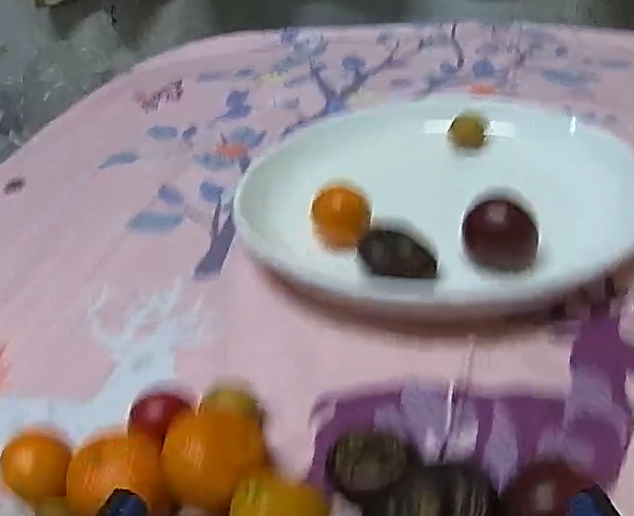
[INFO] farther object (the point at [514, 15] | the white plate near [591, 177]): the point at [514, 15]
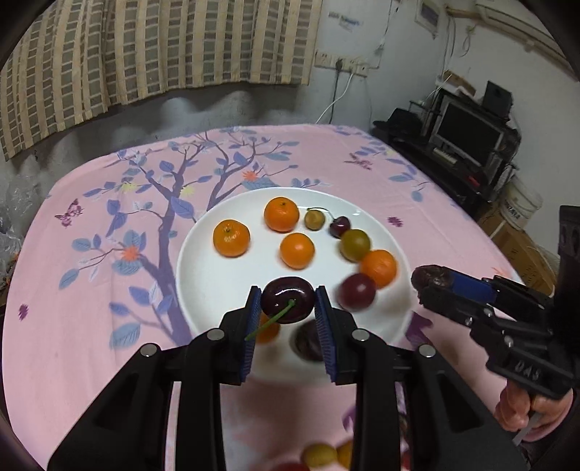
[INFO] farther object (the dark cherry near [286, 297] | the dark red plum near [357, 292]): the dark red plum
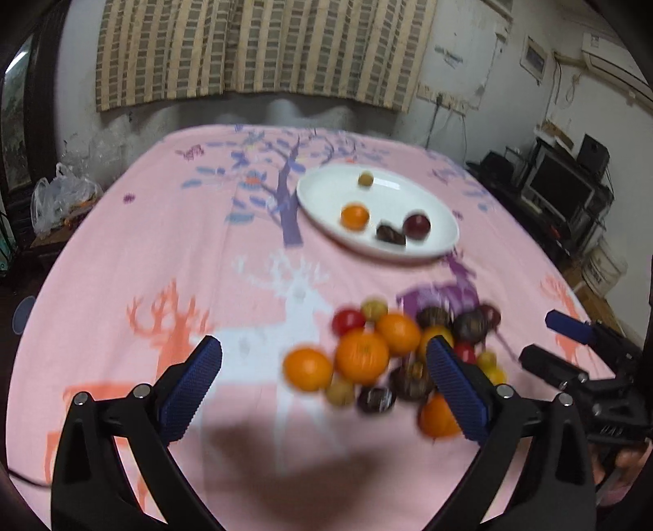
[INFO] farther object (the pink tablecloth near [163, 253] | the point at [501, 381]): the pink tablecloth near [163, 253]
